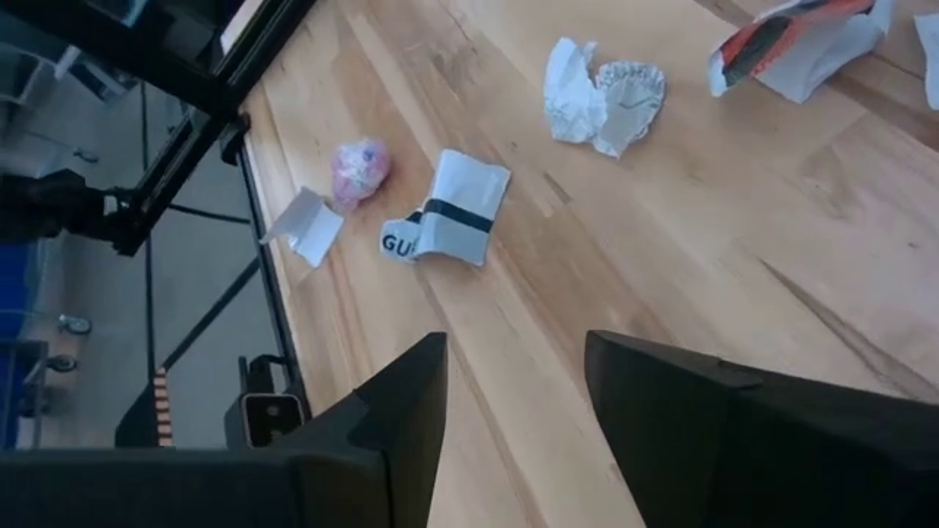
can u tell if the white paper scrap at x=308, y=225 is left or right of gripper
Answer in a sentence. To grasp the white paper scrap at x=308, y=225, the jaws have to slide left.
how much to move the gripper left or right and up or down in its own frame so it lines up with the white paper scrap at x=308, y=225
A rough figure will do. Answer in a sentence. The in-plane displacement from the gripper axis to the white paper scrap at x=308, y=225 amounts to 151 mm to the left and 52 mm down.
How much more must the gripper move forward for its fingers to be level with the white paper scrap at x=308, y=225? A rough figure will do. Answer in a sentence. The axial distance from the jaws to the white paper scrap at x=308, y=225 is 299 mm.
